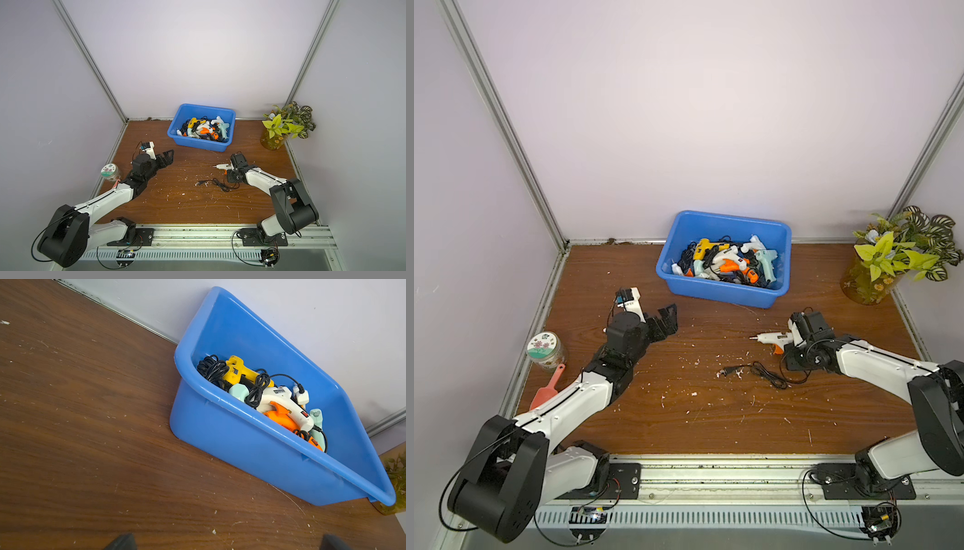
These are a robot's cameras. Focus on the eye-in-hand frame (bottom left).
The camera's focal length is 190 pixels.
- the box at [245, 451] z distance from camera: 277 millimetres
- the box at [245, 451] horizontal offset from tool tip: 32 millimetres to the right
